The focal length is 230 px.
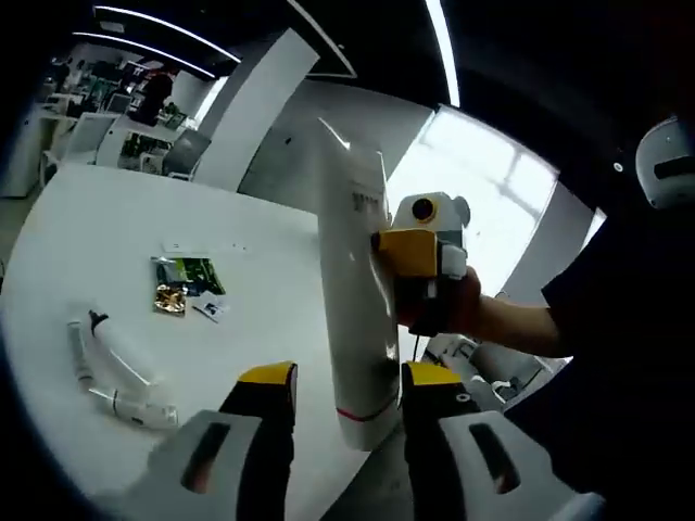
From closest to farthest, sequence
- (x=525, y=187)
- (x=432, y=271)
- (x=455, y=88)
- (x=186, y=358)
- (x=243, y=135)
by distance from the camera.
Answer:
(x=432, y=271)
(x=186, y=358)
(x=455, y=88)
(x=525, y=187)
(x=243, y=135)

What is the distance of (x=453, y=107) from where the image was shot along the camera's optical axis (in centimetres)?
221.5

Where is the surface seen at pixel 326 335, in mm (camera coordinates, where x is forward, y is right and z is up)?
(509, -59, -174)

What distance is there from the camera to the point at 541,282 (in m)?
1.85

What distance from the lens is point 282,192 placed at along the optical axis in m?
3.17

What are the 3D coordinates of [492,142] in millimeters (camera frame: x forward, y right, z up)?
(2097, 1686, 1413)

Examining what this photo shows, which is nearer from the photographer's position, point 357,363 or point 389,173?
point 357,363

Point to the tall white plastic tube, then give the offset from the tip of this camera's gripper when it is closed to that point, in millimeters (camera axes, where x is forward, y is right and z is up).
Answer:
(355,304), offset (-26, 4, 31)

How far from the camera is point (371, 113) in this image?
266.6cm

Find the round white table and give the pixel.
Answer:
[65, 249]

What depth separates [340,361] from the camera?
0.331 ft

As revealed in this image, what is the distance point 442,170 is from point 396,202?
0.68m

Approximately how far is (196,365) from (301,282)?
1.427 ft

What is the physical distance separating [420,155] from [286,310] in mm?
2605

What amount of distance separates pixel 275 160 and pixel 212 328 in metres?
3.51

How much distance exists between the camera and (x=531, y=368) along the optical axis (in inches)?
63.33

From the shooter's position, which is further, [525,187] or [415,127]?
[415,127]

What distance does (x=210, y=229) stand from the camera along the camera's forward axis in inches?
24.19

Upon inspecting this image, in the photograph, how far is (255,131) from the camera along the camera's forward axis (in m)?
2.46
